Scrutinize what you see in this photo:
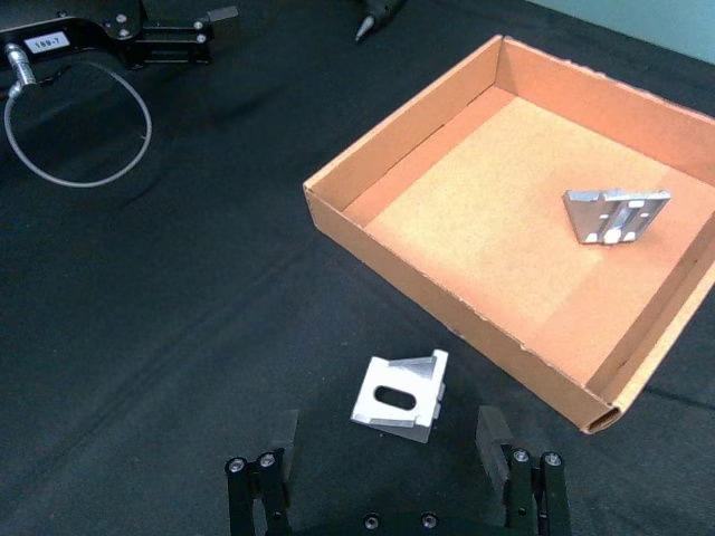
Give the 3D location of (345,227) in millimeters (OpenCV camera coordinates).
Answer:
(-6, -24, 257)

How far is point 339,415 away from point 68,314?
183 mm

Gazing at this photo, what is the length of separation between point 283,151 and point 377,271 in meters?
0.13

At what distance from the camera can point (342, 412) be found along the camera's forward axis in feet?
0.75

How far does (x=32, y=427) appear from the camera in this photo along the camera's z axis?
0.24 metres

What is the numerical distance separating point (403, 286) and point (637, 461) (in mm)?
141

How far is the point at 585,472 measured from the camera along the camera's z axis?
0.20 meters

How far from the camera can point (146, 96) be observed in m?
0.39

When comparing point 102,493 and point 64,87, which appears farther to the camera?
point 64,87

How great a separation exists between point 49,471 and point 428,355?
0.20 metres

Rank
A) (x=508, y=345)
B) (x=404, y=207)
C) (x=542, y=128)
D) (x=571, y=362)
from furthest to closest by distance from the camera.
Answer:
(x=542, y=128)
(x=404, y=207)
(x=571, y=362)
(x=508, y=345)

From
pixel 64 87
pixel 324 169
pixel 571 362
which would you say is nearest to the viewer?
pixel 571 362

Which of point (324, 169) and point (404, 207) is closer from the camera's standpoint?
point (324, 169)

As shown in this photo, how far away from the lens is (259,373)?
0.24 meters

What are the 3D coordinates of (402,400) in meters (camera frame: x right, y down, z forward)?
(0.024, 0.068, 0.229)

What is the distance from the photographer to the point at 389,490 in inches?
8.15

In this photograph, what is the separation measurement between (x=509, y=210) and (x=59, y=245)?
30.8 cm

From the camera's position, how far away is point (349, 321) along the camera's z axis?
0.840ft

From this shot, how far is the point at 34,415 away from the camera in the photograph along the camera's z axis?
0.24 meters

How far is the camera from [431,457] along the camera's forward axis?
0.21m

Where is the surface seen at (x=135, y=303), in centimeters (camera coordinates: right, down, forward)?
(-13.8, 2.1, 27.3)

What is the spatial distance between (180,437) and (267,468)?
4.67 inches

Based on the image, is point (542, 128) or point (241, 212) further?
point (542, 128)
